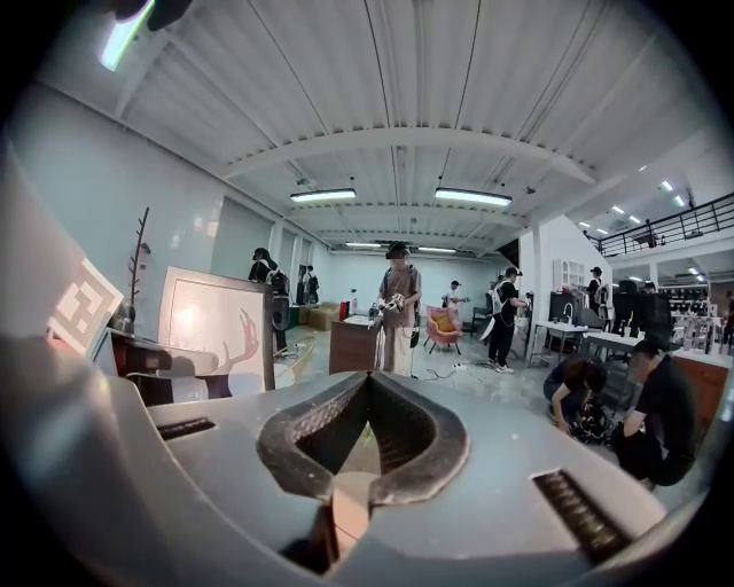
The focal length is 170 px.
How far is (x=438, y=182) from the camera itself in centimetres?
250.4

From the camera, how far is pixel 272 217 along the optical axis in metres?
3.825

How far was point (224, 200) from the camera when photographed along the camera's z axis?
2.561 m

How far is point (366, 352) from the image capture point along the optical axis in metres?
1.645

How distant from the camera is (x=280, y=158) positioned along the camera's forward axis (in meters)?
1.897

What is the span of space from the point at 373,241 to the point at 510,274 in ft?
11.606

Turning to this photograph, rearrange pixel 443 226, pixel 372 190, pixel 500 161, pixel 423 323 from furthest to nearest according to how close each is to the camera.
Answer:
pixel 423 323
pixel 443 226
pixel 372 190
pixel 500 161

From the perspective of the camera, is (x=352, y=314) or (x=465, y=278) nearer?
(x=352, y=314)

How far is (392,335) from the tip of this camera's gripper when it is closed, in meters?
1.801

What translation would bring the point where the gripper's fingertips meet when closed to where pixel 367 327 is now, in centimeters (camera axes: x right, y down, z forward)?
(1.2, 33.7, 153.7)

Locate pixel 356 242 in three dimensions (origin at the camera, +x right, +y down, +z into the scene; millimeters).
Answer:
(-308, -1256, 4788)

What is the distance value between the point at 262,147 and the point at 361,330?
2837 millimetres

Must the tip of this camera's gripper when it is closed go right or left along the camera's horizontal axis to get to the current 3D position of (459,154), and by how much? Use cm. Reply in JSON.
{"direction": "right", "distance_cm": 120.5}

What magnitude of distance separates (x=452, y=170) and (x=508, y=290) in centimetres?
195.9

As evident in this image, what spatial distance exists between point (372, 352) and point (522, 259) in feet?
13.224

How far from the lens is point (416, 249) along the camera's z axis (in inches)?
187.21

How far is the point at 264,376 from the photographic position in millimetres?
239

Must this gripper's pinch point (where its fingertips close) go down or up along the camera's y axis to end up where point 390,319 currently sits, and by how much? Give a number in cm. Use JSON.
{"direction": "down", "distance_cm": 29.2}

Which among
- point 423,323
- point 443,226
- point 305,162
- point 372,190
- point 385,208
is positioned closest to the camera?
point 305,162

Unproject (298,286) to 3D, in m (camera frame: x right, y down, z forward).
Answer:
(-2.003, -0.027, 4.888)

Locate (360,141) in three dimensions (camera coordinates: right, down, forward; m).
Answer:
(-0.072, -1.655, 1.634)

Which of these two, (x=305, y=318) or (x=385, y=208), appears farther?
(x=305, y=318)

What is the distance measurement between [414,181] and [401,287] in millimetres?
1967

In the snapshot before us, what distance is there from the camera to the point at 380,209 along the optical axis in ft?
11.824

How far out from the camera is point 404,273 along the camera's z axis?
183.2 cm

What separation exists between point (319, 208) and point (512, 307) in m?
4.359

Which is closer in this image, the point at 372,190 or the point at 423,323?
the point at 372,190
